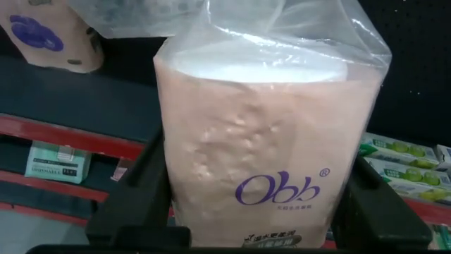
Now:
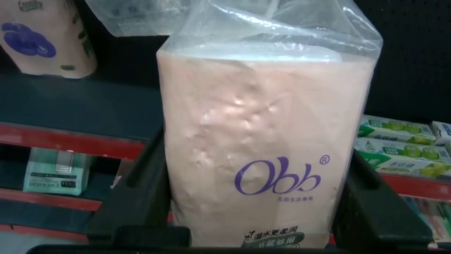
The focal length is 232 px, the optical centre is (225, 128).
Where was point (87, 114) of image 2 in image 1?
[91, 112]
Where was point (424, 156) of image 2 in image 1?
[425, 181]
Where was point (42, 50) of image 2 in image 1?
[49, 43]
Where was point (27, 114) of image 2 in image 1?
[32, 107]
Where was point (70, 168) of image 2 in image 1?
[71, 156]
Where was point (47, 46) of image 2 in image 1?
[55, 41]
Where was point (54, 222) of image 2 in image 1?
[54, 205]
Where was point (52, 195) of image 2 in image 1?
[53, 181]
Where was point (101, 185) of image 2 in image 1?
[101, 175]
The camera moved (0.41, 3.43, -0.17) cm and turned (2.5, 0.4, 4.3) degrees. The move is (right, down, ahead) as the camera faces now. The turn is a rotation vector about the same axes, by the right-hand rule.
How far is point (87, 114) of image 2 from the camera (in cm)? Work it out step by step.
Match in image 1: (91, 112)
Lens distortion: small
Without the rotation = (91, 112) rotated by (-2.5, -0.4, -4.3) degrees = (89, 132)
Parallax in y = 132 - 114 = 18 px
Pixels from centre = 132 - 128 = 4 px
Depth = (focal length × move down - pixels from centre × move ahead) / parallax = (232 × 3.43 - 4 × (-0.17)) / 18 = (795.76 - (-0.68)) / 18 = 796.44 / 18 = 44.2 cm
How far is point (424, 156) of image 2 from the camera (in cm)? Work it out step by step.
Match in image 1: (425, 181)
Lens distortion: small
Without the rotation = (425, 181) rotated by (-2.5, -0.4, -4.3) degrees = (428, 176)
Parallax in y = 176 - 156 = 20 px
Pixels from centre = 176 - 128 = 48 px
Depth = (focal length × move down - pixels from centre × move ahead) / parallax = (232 × 3.43 - 48 × (-0.17)) / 20 = (795.76 - (-8.16)) / 20 = 803.92 / 20 = 40.2 cm
